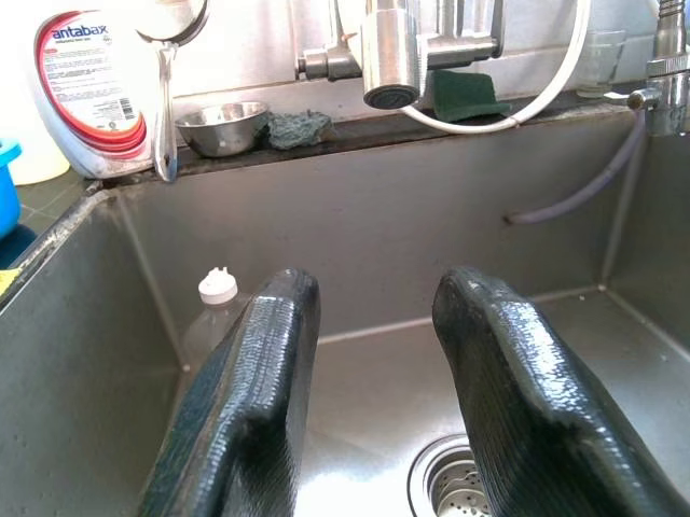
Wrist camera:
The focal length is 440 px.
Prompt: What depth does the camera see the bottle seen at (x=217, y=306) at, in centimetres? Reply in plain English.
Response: 33.7cm, roughly.

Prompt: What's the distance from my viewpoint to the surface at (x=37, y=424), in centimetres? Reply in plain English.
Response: The camera is 23.0cm from the surface at (x=37, y=424).

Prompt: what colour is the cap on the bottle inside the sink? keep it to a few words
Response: it's white

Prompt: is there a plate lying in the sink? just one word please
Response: no

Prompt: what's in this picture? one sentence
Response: two black gripper fingers reach into a metal sink with a clear bottle in it, while a faucet, a metal bowl and a large labelled container sit along the back edge.

